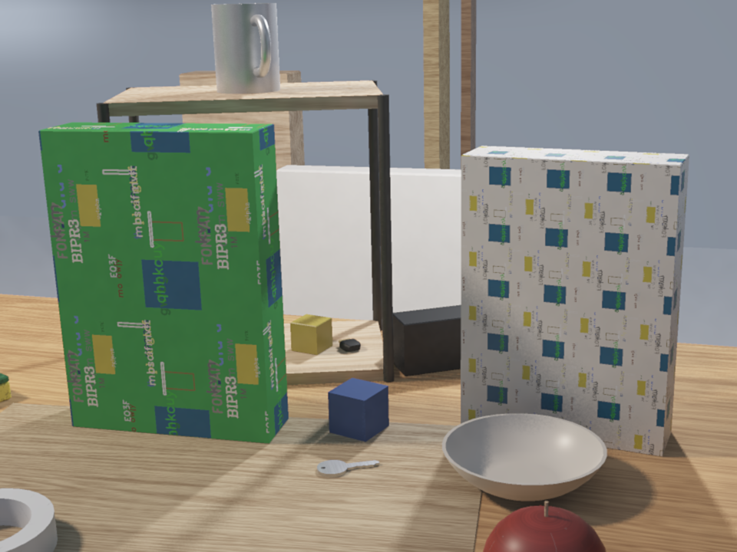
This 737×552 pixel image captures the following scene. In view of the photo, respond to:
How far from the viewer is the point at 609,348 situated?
87.8 centimetres

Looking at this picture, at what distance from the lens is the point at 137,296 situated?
3.011ft

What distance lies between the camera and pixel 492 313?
3.006 feet

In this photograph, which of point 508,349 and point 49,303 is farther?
point 49,303

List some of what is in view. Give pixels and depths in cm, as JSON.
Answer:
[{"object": "cube", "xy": [358, 409], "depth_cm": 92.2}, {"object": "bowl", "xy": [524, 455], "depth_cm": 88.0}]

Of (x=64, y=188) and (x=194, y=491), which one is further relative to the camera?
(x=64, y=188)

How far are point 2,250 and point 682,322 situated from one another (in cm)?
353.7

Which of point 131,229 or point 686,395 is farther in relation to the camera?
point 686,395

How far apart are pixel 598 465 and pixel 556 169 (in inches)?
9.90

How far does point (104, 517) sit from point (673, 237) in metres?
0.521

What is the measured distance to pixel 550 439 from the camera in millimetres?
882

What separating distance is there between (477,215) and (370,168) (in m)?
0.305

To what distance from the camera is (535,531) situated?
0.628m

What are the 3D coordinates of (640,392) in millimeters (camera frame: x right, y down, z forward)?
(240, 103, 877)

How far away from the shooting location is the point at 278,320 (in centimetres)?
93.6

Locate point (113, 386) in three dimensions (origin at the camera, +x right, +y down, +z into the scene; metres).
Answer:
(-0.244, 0.106, 0.951)

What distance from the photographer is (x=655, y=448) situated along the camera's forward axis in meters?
0.885

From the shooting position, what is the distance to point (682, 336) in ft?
12.452
